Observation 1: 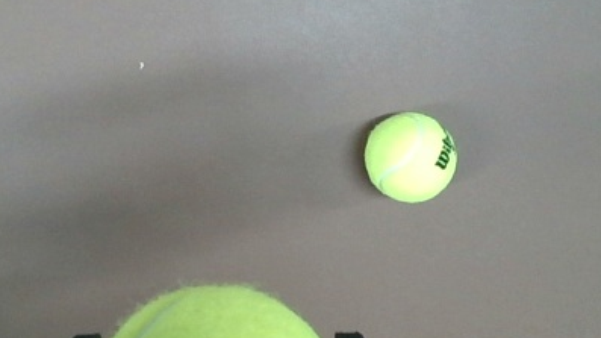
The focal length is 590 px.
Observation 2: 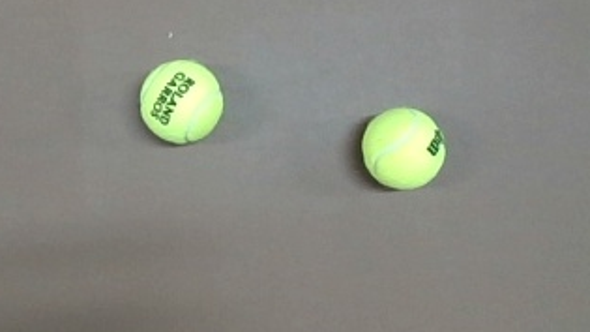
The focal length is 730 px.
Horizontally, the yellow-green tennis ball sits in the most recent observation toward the left.
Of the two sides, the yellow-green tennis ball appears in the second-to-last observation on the right.
